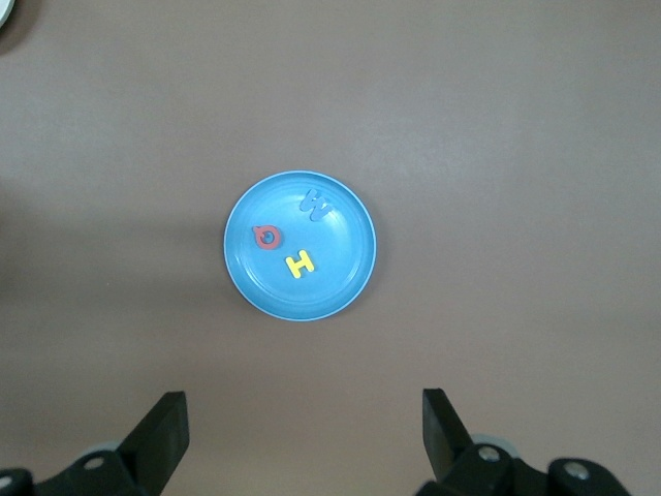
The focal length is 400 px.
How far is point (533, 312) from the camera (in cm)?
55.8
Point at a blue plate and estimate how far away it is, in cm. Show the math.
Location: (300, 231)
Edges: (224, 245), (375, 245)
Size in pixels = 375 − 224 = 151 px
True size ≈ 19.7 cm
Depth = focal length × true size ÷ size in pixels = 400 × 19.7 ÷ 151 = 52.2 cm
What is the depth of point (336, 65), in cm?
50.8
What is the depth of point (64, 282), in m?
0.551
